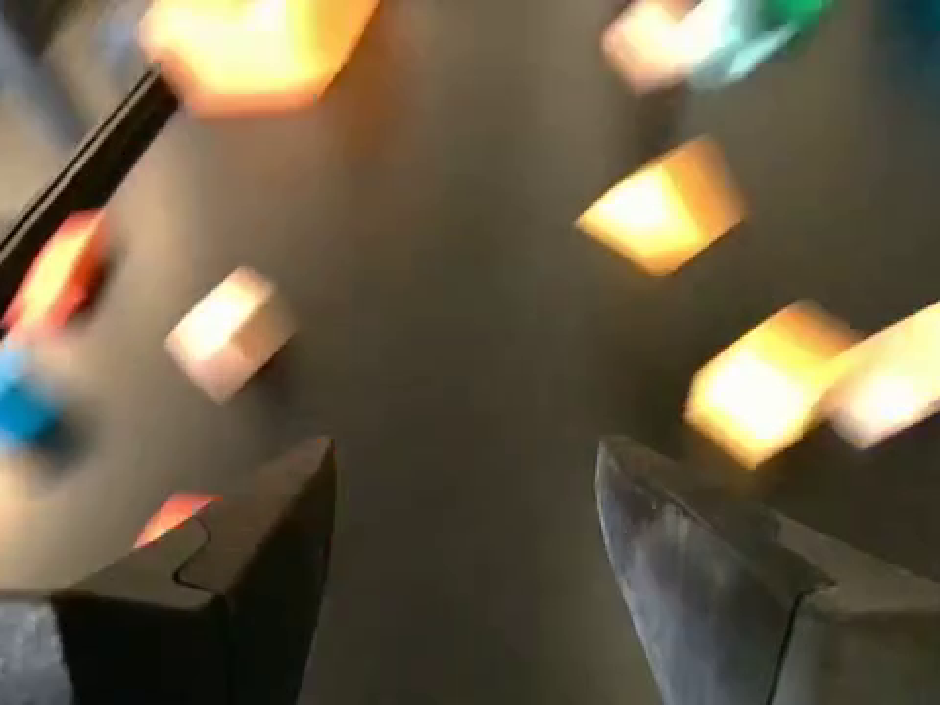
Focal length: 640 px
more distant: the orange-red block at (65,271) or the tan cube at (670,208): orange-red block
width of the tan cube at (670,208) (cm): 4.6
the orange-red block at (65,271) physical width (cm): 3.6
